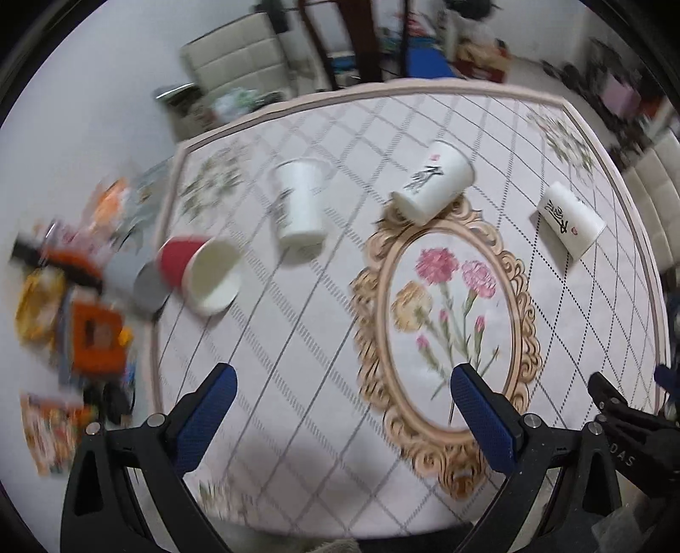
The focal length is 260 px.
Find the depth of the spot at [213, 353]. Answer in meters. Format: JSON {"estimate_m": 0.298}
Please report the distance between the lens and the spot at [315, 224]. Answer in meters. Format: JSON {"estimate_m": 0.270}
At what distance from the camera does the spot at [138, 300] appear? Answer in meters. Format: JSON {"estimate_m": 0.278}
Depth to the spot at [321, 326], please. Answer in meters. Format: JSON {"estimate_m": 0.283}
